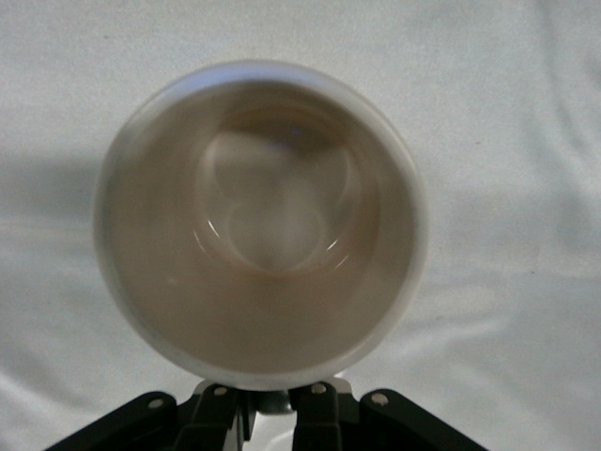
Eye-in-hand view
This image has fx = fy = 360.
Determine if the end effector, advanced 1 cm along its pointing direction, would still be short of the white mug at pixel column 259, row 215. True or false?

true

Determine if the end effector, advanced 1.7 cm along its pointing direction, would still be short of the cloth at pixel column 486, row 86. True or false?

true

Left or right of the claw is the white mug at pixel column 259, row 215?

left

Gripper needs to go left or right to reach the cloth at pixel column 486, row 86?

right

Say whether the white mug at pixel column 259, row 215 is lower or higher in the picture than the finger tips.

higher

